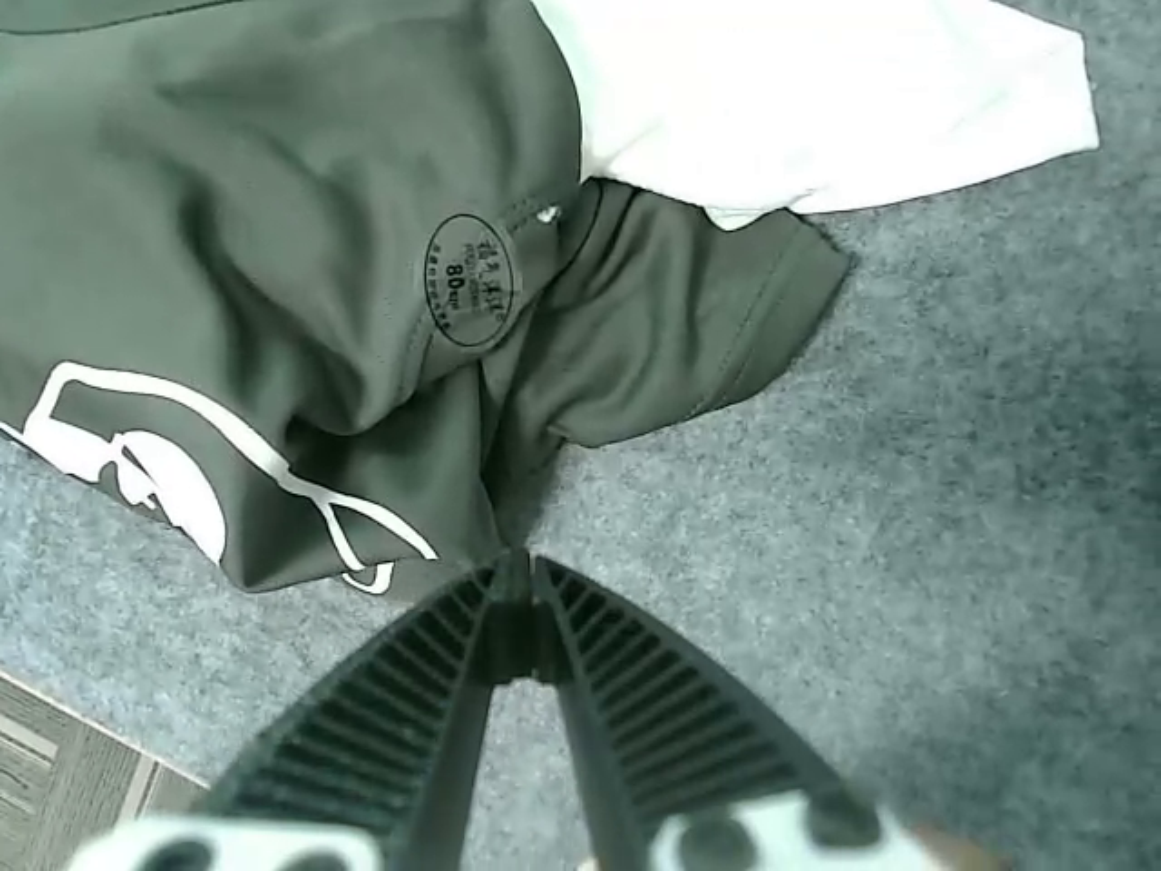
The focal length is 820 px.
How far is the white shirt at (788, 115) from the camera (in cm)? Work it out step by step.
True span: about 13.8 cm
Edge pixels: (583, 115), (1094, 115)
Span in pixels = 1094 - 583 = 511 px
Depth = focal length * true span / span in pixels = 820 * 13.8 / 511 = 22.1 cm
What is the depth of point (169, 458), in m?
0.19
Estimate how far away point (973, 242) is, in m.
0.23
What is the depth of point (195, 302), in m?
0.18
